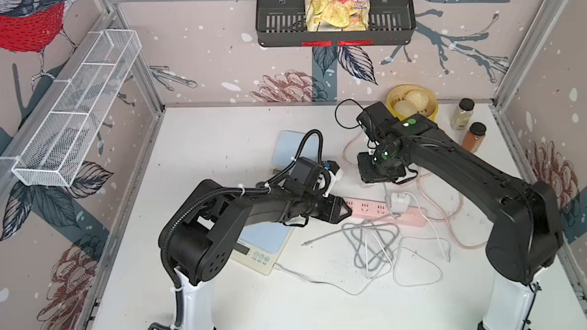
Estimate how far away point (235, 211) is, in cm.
53.2
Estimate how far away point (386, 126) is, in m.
0.71
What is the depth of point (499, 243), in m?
0.50
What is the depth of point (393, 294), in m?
0.84
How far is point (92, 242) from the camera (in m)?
0.91
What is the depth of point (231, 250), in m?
0.54
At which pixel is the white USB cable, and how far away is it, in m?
(395, 266), 0.871 m
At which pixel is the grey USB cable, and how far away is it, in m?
(378, 238), 0.920 m
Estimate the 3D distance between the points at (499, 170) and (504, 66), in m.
0.80
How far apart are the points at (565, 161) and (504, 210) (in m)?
0.65
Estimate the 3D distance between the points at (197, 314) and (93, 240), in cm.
49.3
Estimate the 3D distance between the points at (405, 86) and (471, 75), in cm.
23.4
